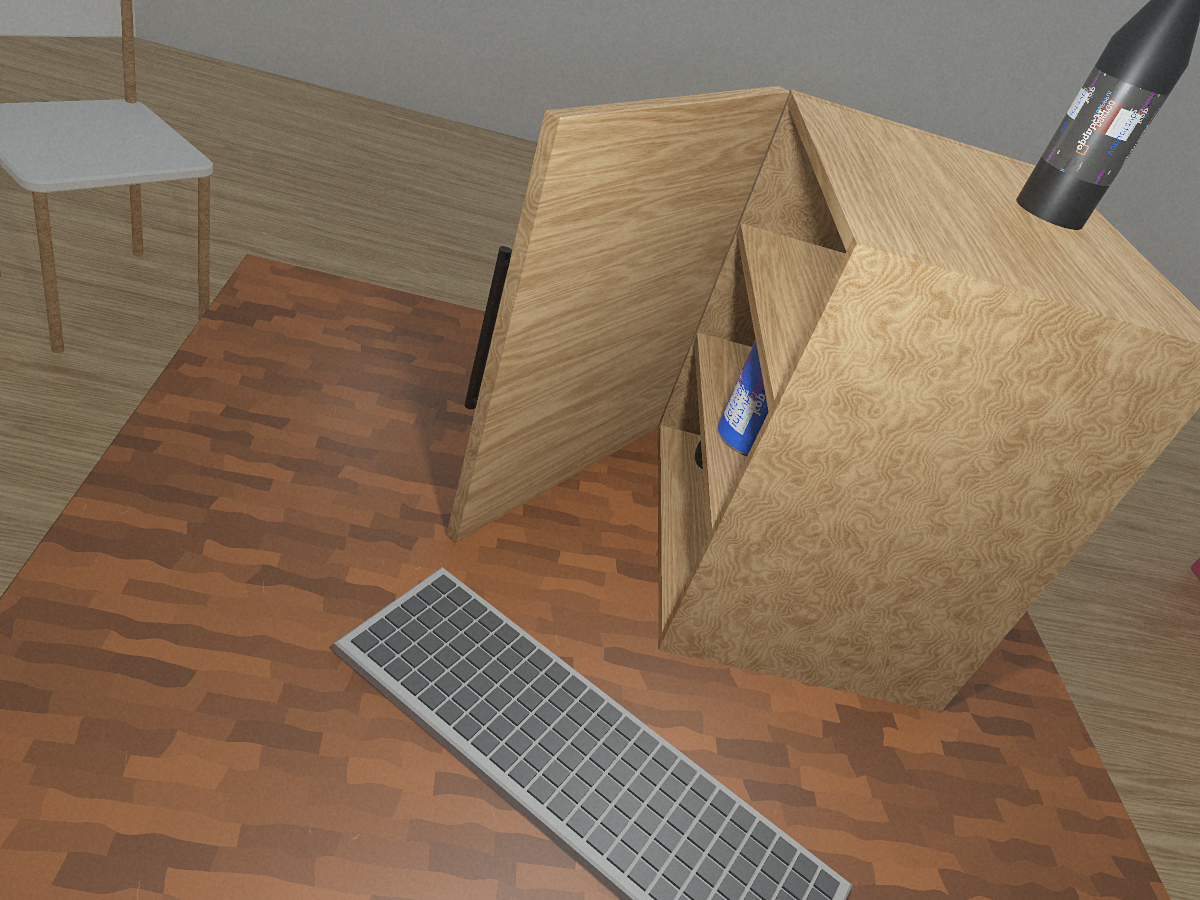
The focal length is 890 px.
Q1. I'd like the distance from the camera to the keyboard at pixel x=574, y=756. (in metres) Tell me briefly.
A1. Roughly 0.701 m.

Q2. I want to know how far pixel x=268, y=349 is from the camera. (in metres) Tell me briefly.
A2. It's roughly 1.025 m from the lens.

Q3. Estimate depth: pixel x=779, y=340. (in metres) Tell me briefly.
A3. About 0.752 m from the camera.

